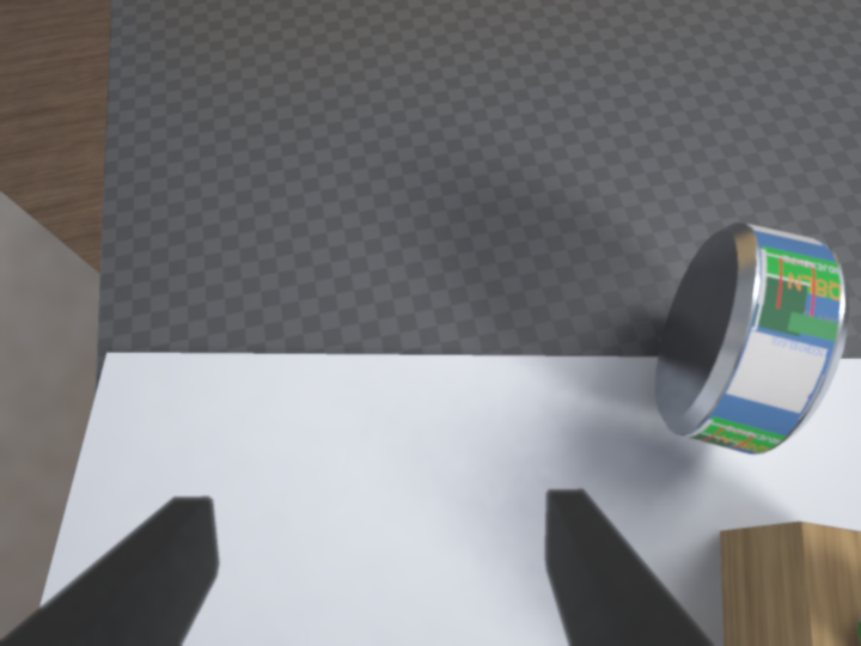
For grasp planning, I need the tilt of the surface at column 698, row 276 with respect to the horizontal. 90°.
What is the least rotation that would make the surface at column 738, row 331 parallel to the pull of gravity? 40°.
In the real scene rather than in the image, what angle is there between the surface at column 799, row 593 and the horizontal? 90°.
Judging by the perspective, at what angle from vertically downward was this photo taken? 23°.
